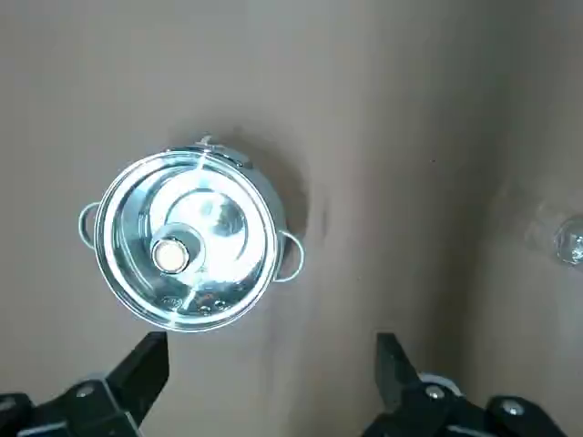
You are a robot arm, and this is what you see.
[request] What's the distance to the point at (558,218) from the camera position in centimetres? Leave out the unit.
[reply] 57.3
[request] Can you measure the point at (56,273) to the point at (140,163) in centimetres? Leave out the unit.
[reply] 32.4
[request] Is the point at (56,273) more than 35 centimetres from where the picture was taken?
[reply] yes
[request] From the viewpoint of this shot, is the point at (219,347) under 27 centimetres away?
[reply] no
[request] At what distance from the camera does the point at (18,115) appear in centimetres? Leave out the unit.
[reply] 58.4
